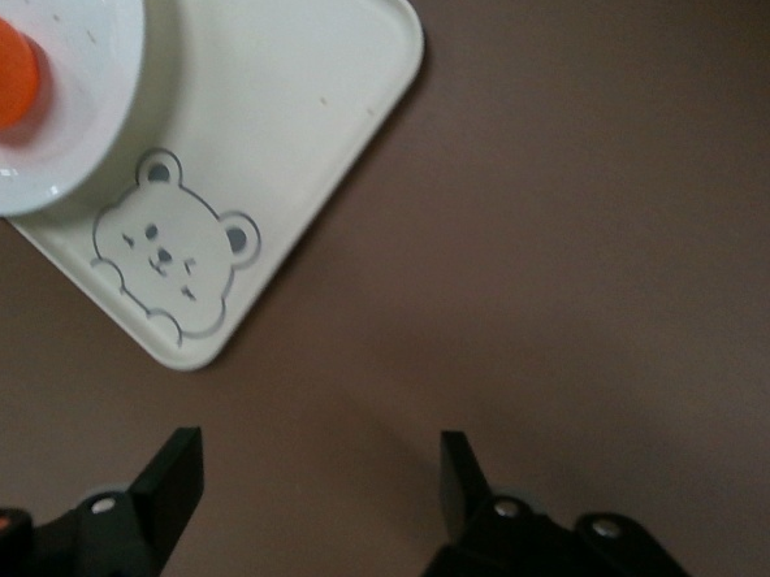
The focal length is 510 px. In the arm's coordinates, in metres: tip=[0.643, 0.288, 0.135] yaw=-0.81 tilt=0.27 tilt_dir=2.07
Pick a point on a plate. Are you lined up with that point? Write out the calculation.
Plate: at (74, 1)
Spot straight below the gripper: (397, 357)
Error right in the image ~ -0.210 m
Error up in the image ~ 0.229 m
Image right, in the arm's axes = (cos(yaw), sin(yaw)) = (cos(-0.81), sin(-0.81)) = (0.689, -0.724)
Image up, in the arm's axes = (-sin(yaw), cos(yaw)) = (0.724, 0.689)
Move = error right * image right + error up * image up = -0.210 * (0.689, -0.724) + 0.229 * (0.724, 0.689) = (0.021, 0.310) m
Goal = tip + move = (0.643, 0.288) + (0.021, 0.310) = (0.664, 0.598) m
Length of the move = sqrt(0.021**2 + 0.310**2) = 0.311 m
Lined up (within 0.02 m)? 0.311 >= 0.02, so no
